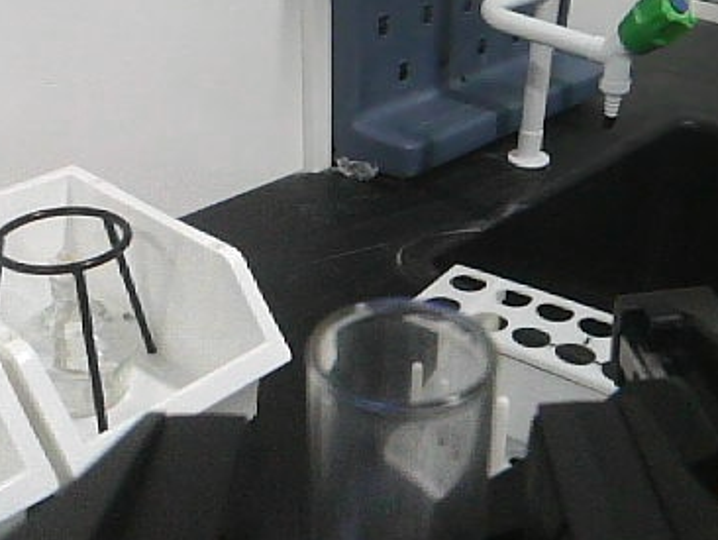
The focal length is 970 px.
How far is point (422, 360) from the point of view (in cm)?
11.1

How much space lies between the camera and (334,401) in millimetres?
106

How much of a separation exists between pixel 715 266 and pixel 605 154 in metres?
0.217

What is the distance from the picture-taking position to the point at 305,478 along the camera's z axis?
1.986 feet

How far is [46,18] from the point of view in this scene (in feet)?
2.423

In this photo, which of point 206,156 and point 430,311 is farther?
point 206,156

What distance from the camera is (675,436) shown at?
247 mm

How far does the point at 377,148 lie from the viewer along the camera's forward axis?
96.3 centimetres

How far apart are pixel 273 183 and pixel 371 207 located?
0.111 meters

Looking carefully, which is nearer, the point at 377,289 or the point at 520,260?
the point at 377,289

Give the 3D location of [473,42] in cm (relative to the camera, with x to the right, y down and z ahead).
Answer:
(13.4, -26.2, 110.0)

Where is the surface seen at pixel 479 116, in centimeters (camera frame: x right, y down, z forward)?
(13.0, -16.2, 101.7)

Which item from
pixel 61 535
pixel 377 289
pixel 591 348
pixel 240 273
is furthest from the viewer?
pixel 377 289

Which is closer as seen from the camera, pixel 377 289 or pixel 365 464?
pixel 365 464

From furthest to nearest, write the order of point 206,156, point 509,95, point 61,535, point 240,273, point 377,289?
point 509,95
point 206,156
point 377,289
point 240,273
point 61,535

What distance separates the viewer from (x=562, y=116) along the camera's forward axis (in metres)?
1.135

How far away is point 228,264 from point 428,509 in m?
0.519

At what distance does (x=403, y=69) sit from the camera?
3.353 feet

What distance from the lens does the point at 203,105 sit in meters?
0.880

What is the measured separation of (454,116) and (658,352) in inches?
28.72

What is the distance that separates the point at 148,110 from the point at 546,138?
46.1 cm

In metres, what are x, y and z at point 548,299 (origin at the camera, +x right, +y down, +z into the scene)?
(0.121, 0.019, 0.612)
